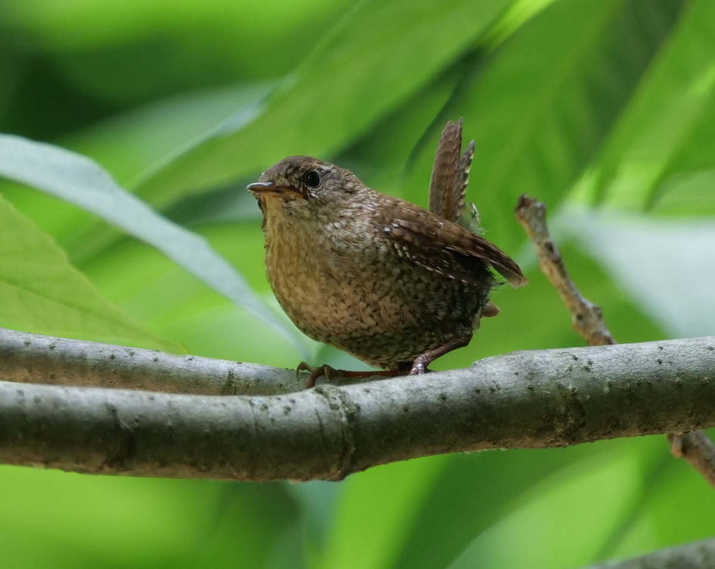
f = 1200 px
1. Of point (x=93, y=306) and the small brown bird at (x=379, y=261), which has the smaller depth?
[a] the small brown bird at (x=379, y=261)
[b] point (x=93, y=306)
[b]
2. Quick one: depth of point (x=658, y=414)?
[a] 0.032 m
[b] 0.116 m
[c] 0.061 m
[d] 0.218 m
[d]
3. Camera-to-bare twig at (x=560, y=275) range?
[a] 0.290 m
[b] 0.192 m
[a]
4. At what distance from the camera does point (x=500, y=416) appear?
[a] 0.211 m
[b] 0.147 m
[a]
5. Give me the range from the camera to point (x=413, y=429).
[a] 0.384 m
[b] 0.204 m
[b]
